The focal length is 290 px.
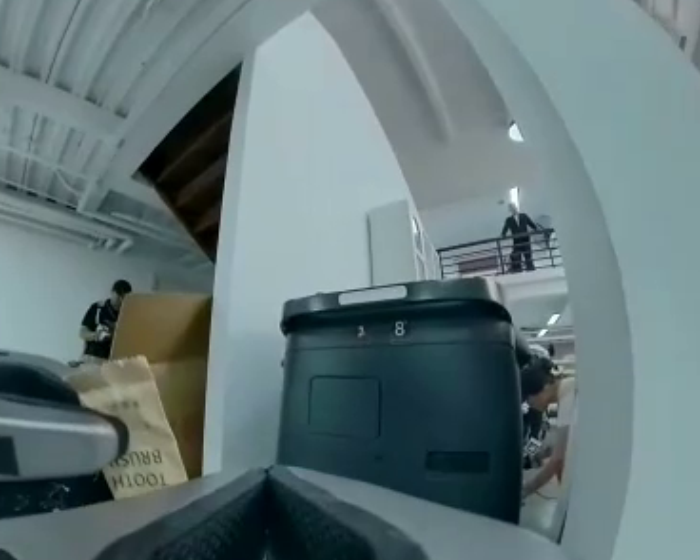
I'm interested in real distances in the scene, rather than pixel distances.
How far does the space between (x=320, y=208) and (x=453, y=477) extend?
1.187 metres

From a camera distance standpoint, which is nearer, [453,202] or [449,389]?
[449,389]

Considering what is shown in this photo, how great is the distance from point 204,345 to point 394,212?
4.568 feet

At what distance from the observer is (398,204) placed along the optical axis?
6.071 ft

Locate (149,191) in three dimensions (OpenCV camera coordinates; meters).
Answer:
(-1.653, -0.824, 2.045)

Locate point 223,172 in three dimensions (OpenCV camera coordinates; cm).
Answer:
(-85.9, -79.3, 187.6)

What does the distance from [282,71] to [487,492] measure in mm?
1801

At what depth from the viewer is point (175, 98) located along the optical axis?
1.334 meters

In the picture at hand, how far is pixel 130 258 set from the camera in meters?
2.860

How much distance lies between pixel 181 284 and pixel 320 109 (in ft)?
9.779

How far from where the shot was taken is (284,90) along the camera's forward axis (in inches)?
51.38

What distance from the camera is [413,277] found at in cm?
166.4

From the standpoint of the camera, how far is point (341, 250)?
1.489m

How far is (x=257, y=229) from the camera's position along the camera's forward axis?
3.118ft

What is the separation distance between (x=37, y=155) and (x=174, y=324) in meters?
2.469

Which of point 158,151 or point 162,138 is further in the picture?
point 158,151

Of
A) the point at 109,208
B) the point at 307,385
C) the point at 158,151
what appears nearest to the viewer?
the point at 307,385

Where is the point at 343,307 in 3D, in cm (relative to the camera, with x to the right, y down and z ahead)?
(-1.3, 5.7, 60.1)

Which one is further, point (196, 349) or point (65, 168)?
point (65, 168)

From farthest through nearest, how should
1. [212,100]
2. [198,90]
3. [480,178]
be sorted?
1. [480,178]
2. [212,100]
3. [198,90]

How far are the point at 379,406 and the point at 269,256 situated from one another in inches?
25.46

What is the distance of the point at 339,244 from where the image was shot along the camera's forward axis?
4.844 feet

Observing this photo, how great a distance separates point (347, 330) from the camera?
2.048ft
